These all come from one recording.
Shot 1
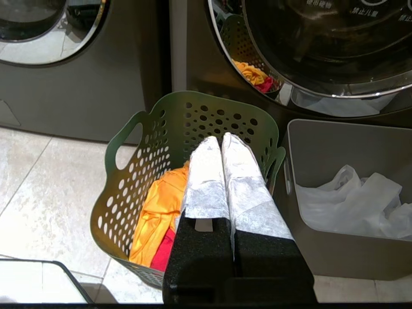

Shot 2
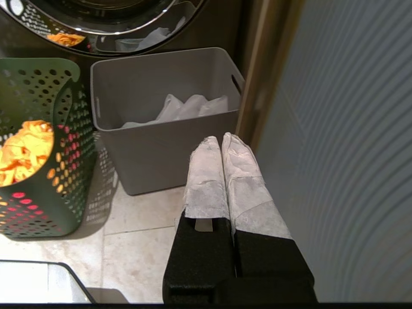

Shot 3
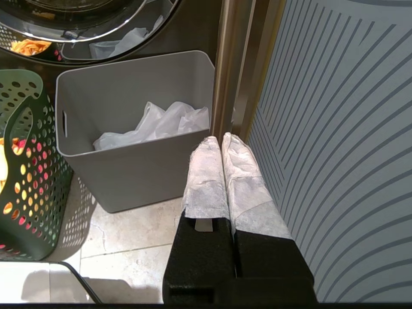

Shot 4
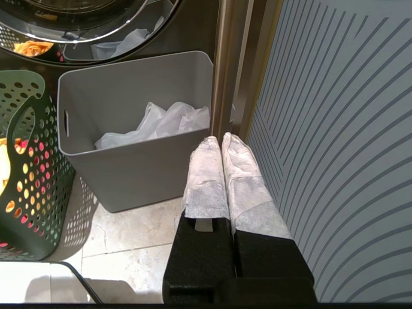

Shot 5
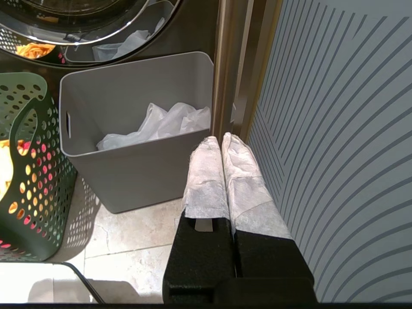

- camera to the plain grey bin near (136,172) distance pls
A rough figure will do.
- 61 centimeters
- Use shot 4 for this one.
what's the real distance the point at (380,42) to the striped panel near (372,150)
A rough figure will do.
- 7 centimeters
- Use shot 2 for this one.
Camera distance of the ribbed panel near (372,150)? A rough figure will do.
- 28 centimeters
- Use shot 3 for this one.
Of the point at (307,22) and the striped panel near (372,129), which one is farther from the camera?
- the point at (307,22)
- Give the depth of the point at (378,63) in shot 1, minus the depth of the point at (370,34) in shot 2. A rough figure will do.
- 26 centimeters
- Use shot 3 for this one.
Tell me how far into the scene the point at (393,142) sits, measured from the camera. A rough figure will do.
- 17 centimeters
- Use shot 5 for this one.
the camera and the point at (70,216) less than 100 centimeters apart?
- yep
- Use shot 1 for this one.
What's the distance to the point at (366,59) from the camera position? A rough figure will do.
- 52 centimeters
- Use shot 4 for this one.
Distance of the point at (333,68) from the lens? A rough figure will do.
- 22 centimeters
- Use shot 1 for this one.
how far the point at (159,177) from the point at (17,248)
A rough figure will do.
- 40 centimeters
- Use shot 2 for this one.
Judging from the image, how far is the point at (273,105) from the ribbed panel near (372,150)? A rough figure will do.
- 24 centimeters
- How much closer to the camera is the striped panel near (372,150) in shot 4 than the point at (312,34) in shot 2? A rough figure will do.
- 17 centimeters
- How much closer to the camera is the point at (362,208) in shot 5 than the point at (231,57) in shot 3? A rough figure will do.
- 5 centimeters
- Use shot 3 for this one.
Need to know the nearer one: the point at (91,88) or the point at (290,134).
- the point at (290,134)
